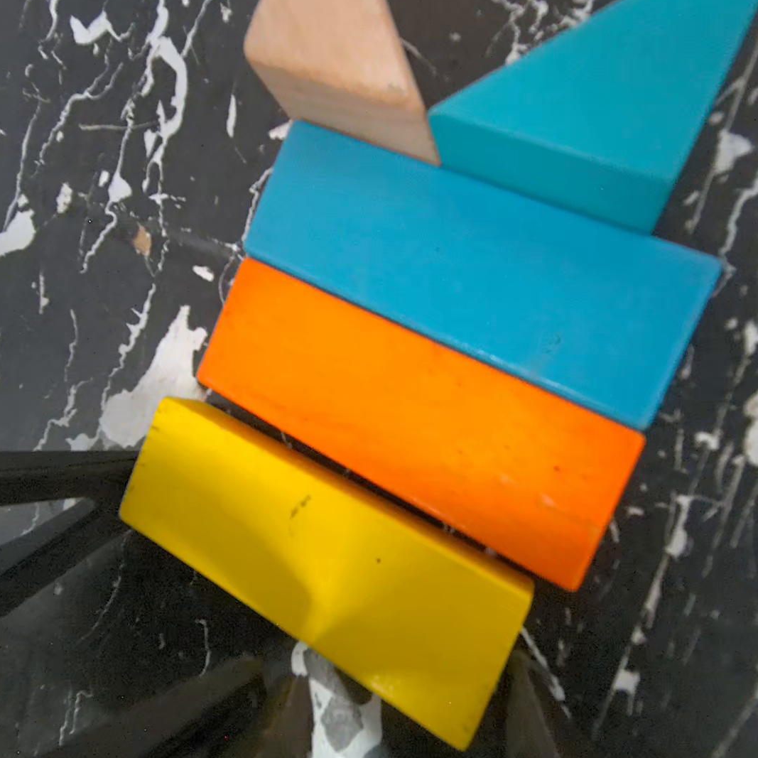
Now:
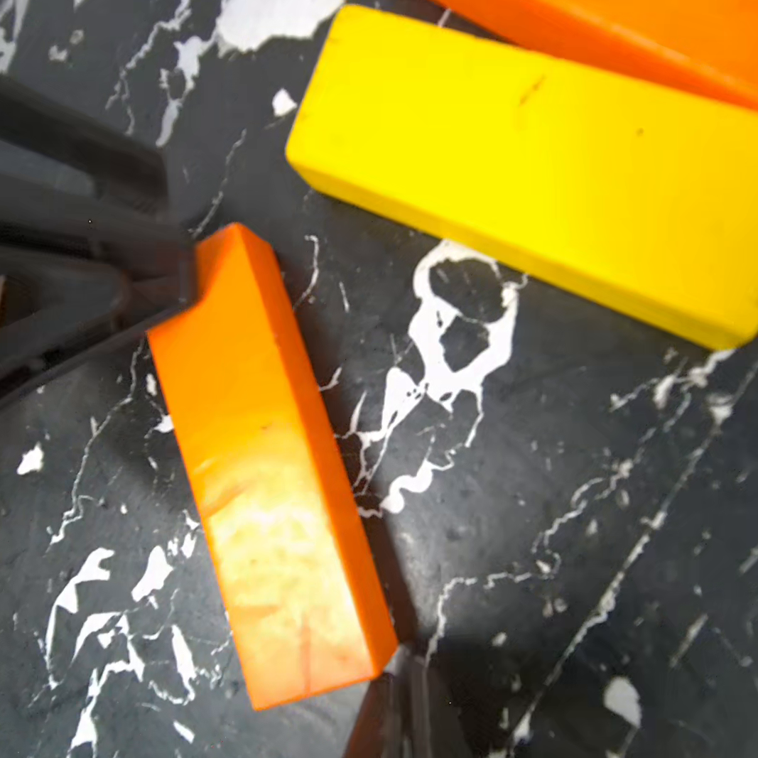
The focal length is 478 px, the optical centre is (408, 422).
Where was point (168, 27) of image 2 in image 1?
[59, 424]
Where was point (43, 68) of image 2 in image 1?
out of view
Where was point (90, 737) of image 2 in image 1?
out of view
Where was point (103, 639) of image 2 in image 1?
out of view
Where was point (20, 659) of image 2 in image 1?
out of view
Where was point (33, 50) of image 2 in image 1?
out of view
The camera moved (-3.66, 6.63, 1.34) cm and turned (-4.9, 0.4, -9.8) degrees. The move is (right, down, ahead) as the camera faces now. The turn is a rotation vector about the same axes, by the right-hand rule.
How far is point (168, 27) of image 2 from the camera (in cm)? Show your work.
In image 1: (59, 424)
Lens distortion: small, but non-square pixels can throw off triangulation
Depth ≈ 12.2 cm
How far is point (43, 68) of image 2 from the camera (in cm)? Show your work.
In image 1: out of view, so can't triangulate
Depth ≈ 13.4 cm
